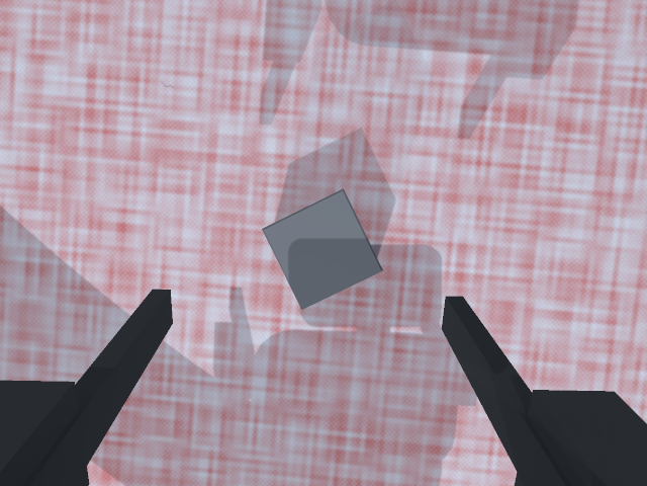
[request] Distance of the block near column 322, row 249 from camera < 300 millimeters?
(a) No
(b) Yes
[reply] b
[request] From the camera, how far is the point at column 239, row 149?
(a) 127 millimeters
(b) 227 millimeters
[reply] b
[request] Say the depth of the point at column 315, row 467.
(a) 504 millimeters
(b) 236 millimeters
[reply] b
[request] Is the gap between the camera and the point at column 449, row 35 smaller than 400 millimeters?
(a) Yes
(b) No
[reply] a
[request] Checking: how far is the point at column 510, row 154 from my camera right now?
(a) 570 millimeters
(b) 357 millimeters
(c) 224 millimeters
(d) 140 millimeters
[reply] c
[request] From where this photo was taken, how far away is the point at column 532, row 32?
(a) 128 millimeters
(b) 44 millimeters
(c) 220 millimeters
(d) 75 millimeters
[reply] c
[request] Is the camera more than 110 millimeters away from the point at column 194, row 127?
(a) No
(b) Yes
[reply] b
